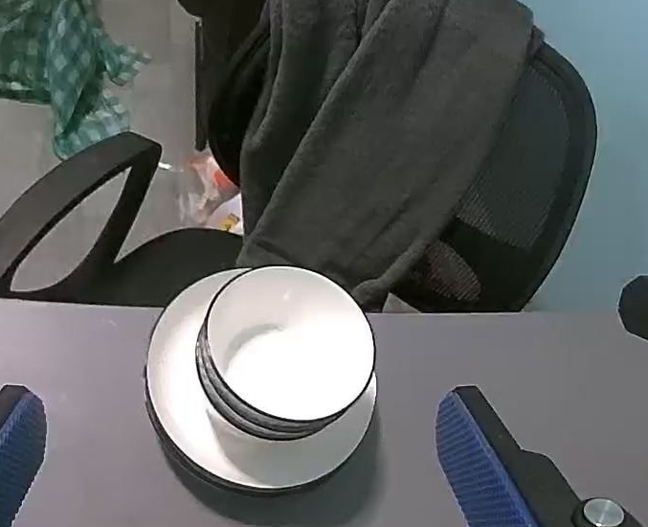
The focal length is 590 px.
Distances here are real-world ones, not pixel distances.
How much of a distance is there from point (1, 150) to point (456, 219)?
1.093 m

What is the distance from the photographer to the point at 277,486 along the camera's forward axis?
0.346 meters

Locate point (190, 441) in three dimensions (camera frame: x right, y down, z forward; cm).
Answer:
(-7.9, 11.0, 34.2)

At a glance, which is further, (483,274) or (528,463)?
(483,274)

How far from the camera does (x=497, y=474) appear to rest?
9.6cm

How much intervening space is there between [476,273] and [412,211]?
10.4 cm

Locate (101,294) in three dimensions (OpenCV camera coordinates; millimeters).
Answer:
(-259, 39, 650)

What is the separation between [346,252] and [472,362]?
230mm

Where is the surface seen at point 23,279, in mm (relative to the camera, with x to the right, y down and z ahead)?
(-602, 38, 1066)

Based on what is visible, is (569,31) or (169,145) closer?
(569,31)

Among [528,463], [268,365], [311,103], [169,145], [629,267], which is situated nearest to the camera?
[528,463]

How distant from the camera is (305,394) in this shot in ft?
1.069

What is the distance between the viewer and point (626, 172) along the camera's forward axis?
71.1 cm

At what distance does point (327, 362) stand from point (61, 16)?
1.188 meters

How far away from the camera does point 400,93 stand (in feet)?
1.863

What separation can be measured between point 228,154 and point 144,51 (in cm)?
111.5

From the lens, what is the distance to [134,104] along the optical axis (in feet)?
4.715

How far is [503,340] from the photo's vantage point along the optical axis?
0.529m

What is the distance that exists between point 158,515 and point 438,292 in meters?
0.440

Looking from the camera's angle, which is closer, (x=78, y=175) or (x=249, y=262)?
(x=78, y=175)

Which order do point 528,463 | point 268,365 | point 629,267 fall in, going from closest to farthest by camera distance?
point 528,463 < point 268,365 < point 629,267

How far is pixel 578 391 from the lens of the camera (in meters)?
0.523

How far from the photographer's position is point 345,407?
12.75 inches
